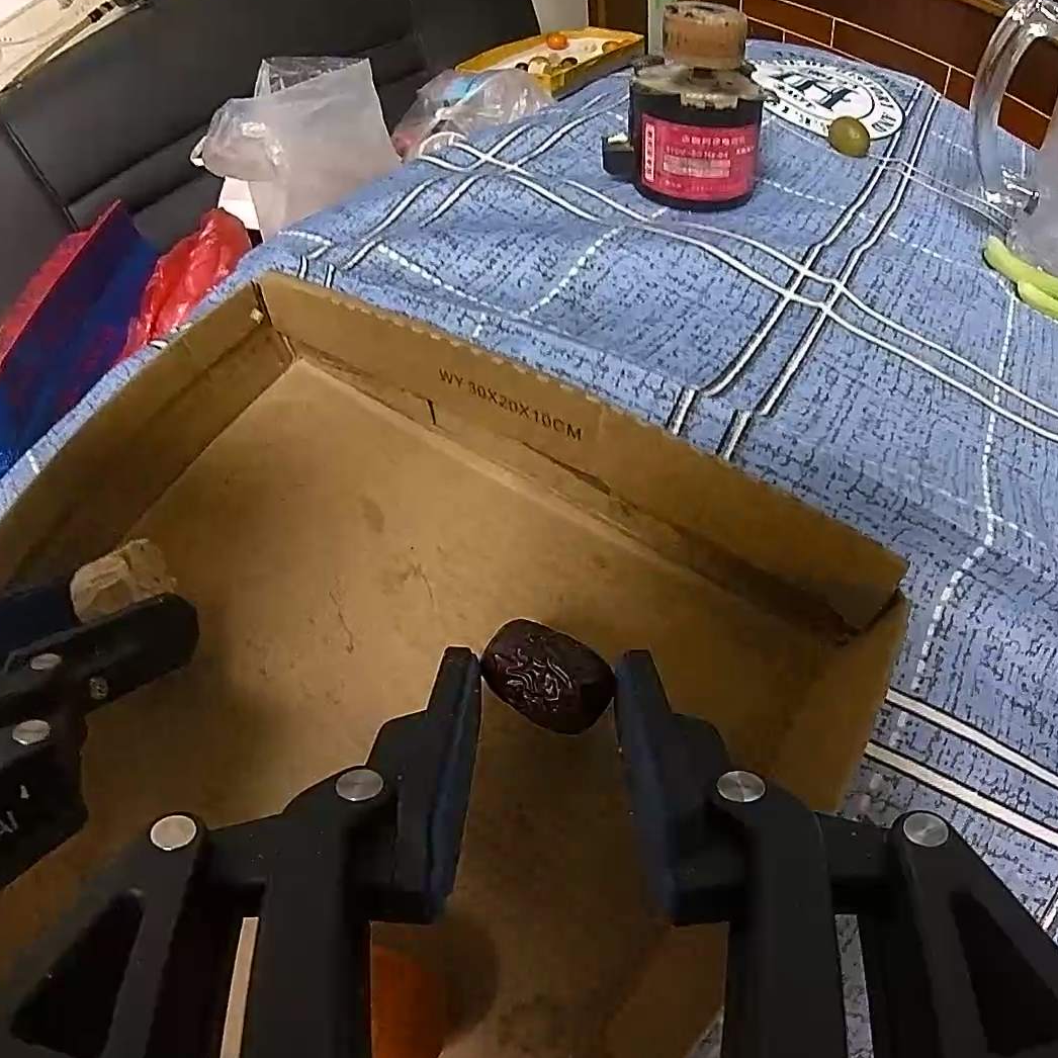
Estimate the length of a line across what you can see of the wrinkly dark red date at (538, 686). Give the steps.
Actual size: about 1.9 cm
Endpoints: (521, 713), (572, 638)
Size in the image = sqrt((572 - 521)^2 + (713 - 638)^2) = 91 px
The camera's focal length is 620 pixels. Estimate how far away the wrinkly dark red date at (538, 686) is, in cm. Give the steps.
Distance = focal length * actual size / size in the image = 620 * 1.9 / 91 = 12.9 cm
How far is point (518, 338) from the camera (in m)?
0.183
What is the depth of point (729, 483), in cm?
12.1
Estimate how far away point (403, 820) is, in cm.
7.1
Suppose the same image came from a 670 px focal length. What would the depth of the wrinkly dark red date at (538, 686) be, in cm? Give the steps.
Distance = focal length * actual size / size in the image = 670 * 1.9 / 91 = 14.0 cm
